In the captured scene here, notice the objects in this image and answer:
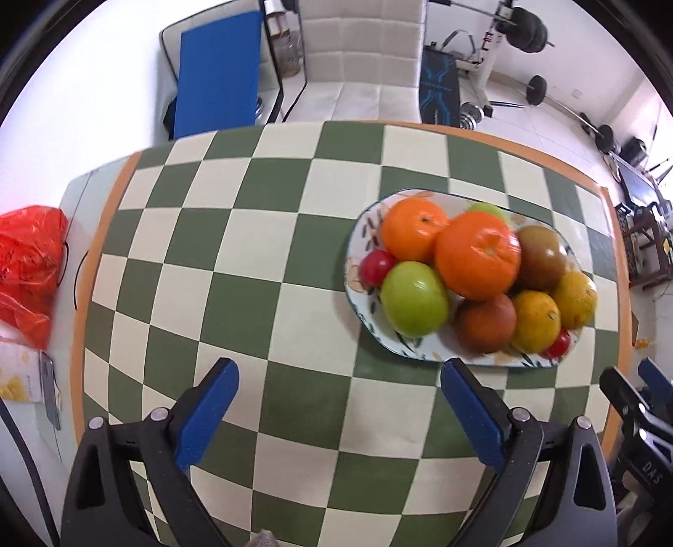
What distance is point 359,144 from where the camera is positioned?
10.89 inches

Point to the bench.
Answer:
(361, 52)

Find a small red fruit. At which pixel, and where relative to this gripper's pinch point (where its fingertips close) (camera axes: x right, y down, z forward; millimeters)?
(377, 267), offset (32, -49, 75)

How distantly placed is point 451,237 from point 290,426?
21.1 centimetres

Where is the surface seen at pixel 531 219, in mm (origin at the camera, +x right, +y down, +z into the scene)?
(210, -72, 216)

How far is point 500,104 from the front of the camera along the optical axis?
3.931ft

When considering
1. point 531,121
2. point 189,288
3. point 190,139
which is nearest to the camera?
point 189,288

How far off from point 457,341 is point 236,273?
0.222 m

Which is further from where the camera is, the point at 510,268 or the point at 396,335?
the point at 396,335

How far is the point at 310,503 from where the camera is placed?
0.631 feet

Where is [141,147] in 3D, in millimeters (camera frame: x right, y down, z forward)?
(-675, -471, 592)

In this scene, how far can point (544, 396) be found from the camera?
0.200m

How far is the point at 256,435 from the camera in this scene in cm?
21.2

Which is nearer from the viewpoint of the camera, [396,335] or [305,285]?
[396,335]

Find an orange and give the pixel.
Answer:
[414, 235]

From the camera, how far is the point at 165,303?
0.248 metres

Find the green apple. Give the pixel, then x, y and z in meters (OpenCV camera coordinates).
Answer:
(414, 300), at (0.053, 0.010, 0.173)

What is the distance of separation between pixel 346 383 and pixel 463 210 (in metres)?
0.201

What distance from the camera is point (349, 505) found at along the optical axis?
0.623 ft

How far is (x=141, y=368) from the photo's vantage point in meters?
0.232

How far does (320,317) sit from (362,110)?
0.723 meters
